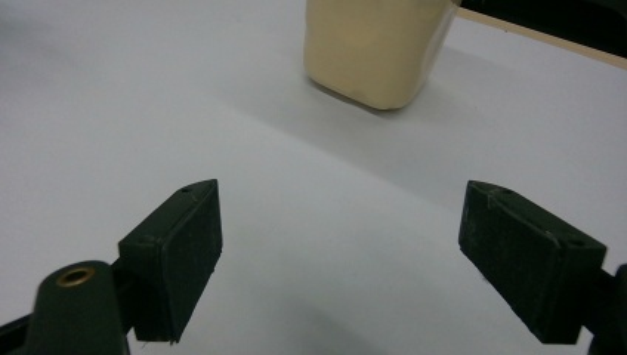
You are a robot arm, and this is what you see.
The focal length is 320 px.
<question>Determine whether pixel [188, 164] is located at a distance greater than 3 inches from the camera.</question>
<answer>yes</answer>
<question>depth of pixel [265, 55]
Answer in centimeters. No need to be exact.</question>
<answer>26 centimeters</answer>
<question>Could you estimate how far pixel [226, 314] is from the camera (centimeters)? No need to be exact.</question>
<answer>13 centimeters</answer>
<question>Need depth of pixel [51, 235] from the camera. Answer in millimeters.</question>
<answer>148 millimeters</answer>
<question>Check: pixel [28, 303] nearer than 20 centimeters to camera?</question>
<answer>yes</answer>
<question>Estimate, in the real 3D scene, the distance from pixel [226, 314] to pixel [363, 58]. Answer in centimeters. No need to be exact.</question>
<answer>16 centimeters</answer>
